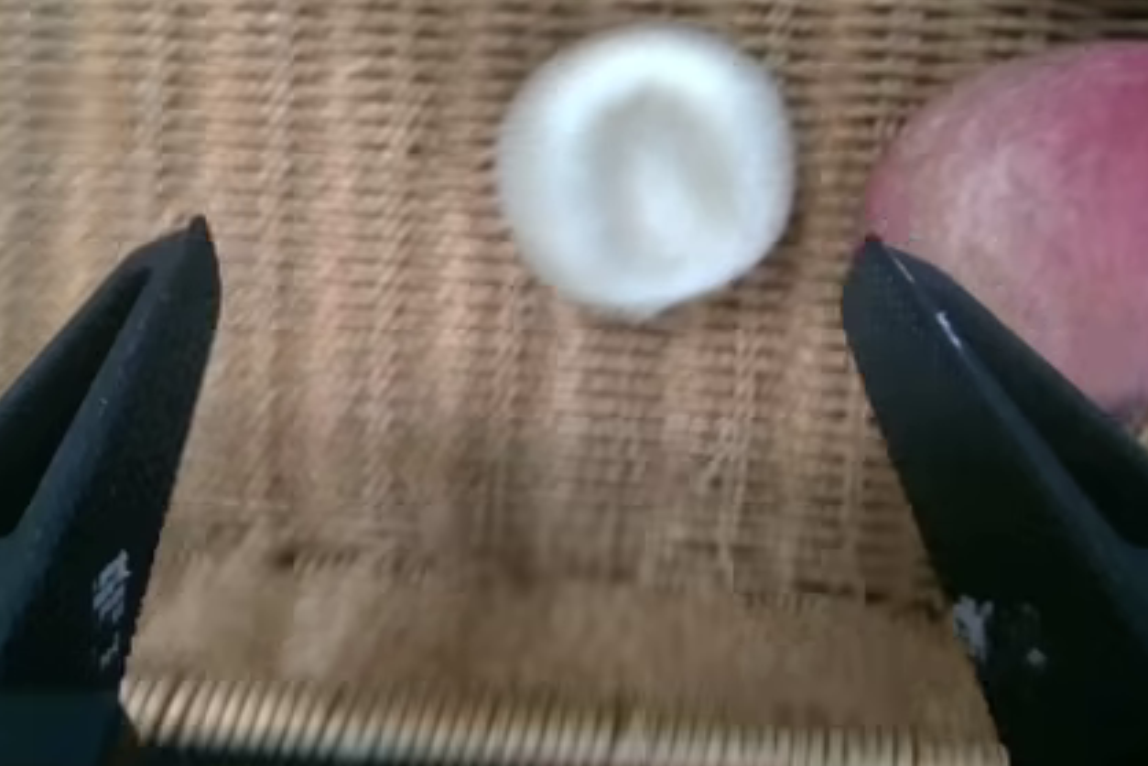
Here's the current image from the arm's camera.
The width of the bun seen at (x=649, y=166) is 0.06 m.
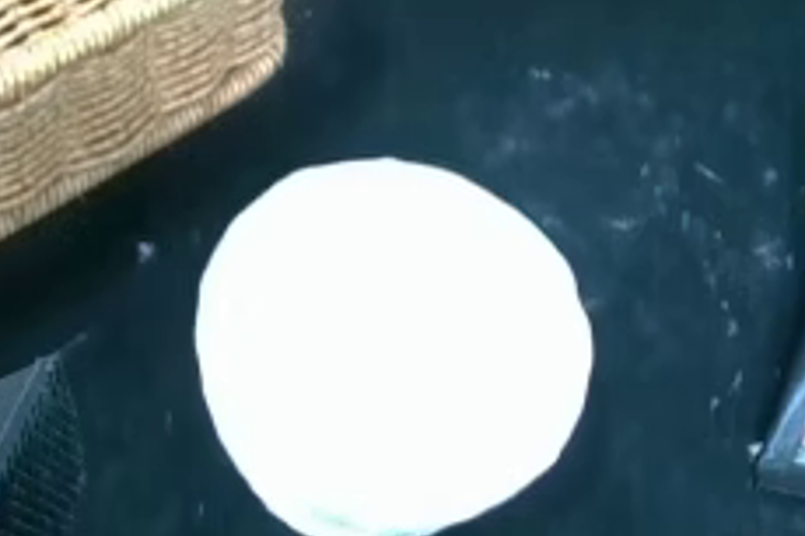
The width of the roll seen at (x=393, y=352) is 0.10 m.
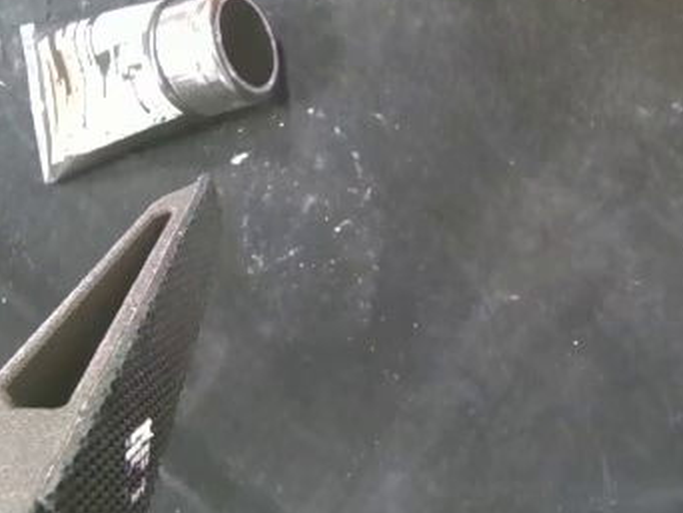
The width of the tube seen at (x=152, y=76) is 0.05 m.
